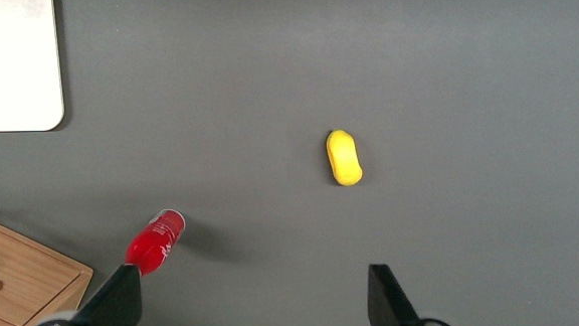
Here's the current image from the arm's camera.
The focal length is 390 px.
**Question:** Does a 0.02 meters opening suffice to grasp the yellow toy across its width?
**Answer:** No.

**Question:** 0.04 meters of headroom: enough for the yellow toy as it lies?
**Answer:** No.

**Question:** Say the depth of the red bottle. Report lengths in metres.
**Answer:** 0.50 meters.

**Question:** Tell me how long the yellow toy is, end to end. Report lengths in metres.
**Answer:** 0.09 meters.

